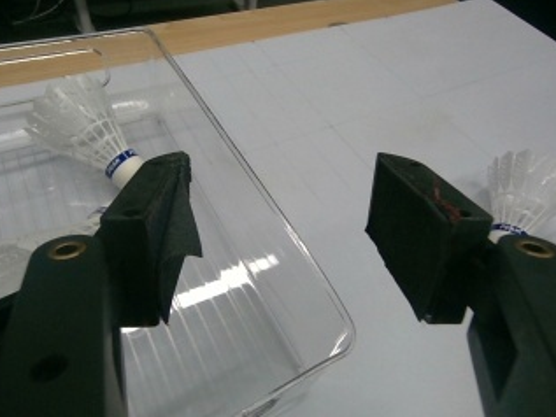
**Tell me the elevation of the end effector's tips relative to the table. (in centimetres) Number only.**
14.2

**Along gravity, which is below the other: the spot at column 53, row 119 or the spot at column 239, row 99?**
spot at column 239, row 99

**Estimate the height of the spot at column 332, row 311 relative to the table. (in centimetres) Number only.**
7.3

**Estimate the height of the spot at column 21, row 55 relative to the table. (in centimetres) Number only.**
7.0

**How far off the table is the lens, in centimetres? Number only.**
22.4

